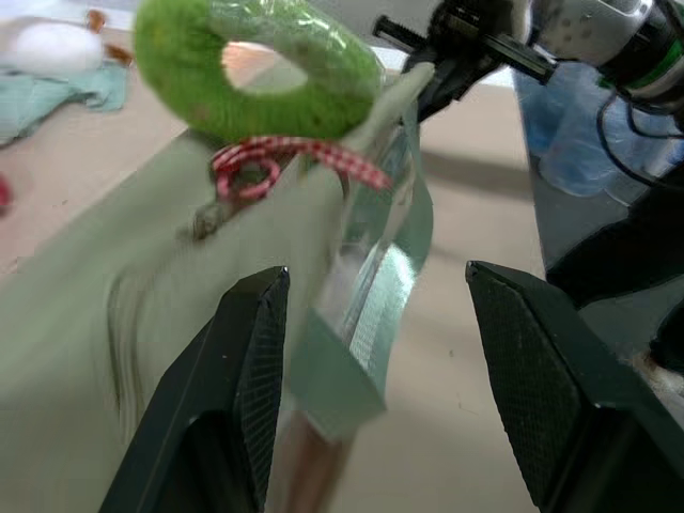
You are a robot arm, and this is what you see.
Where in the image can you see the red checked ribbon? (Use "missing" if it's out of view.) (x=333, y=156)
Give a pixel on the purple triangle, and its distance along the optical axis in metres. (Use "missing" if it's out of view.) missing
